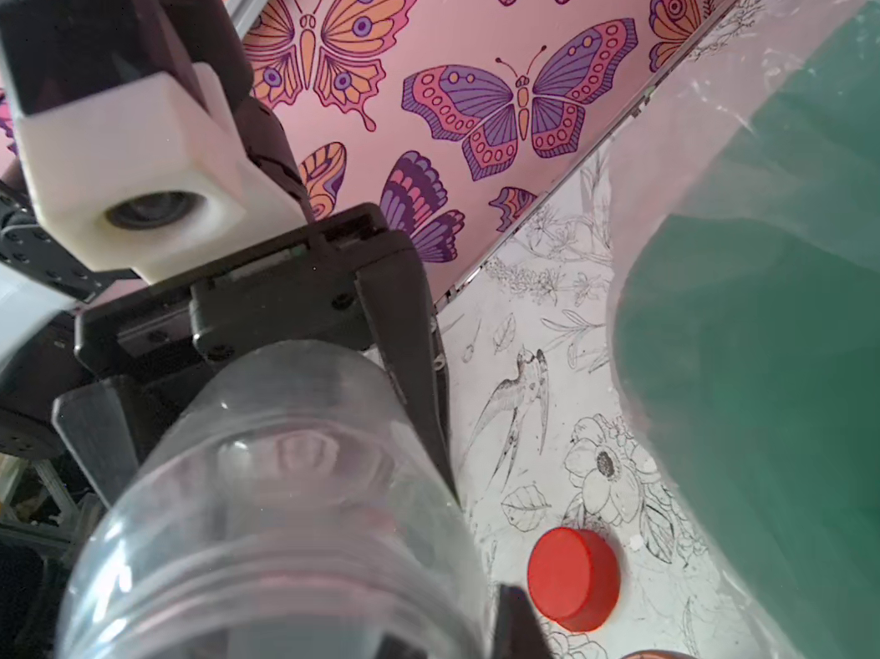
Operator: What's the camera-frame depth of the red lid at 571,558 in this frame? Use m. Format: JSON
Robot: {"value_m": 0.445}
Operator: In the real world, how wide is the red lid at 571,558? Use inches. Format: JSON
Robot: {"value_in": 2.8}
